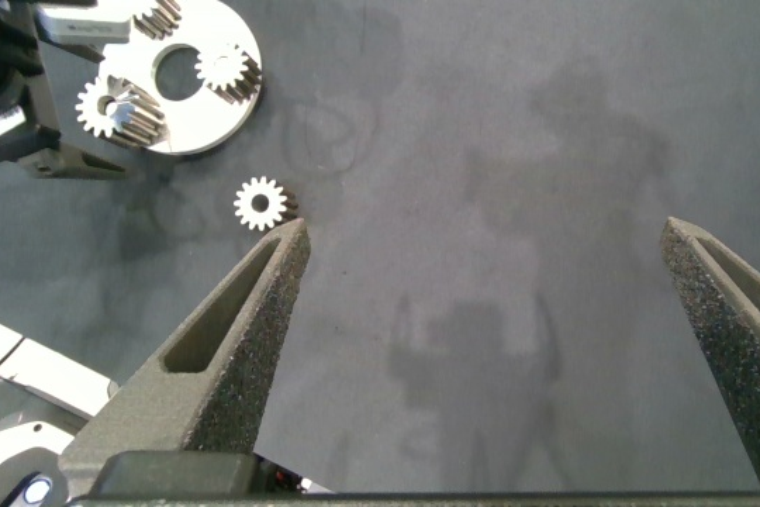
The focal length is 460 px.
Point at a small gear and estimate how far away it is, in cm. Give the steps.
Location: (265, 204)
Edge pixels: (235, 214), (288, 191)
Size in pixels = √((288 - 235)² + (214 - 191)²) = 58 px
Physical size ≈ 4.4 cm
Distance from the camera = focal length · physical size / size in pixels = 460 · 4.4 / 58 = 34.9 cm
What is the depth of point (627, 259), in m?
0.359
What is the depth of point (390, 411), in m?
0.361
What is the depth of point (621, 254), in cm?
36.0
